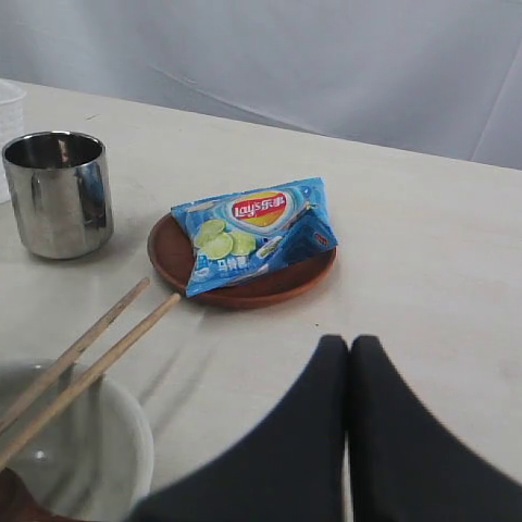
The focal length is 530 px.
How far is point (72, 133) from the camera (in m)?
0.419
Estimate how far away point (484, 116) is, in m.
0.884
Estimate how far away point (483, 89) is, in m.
0.862
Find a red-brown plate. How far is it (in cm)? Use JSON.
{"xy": [170, 250], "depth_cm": 42.7}
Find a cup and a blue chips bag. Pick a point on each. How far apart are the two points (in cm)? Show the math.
Cup: at (57, 174), depth ~ 37.3 cm
Blue chips bag: at (247, 234), depth ~ 39.1 cm
Offset across the image ~ 13.4 cm
Depth offset = 39.1 - 37.3 = 1.8 cm
Distance = sqrt(offset across the image**2 + depth offset**2) = sqrt(13.4**2 + 1.8**2) = 13.5 cm
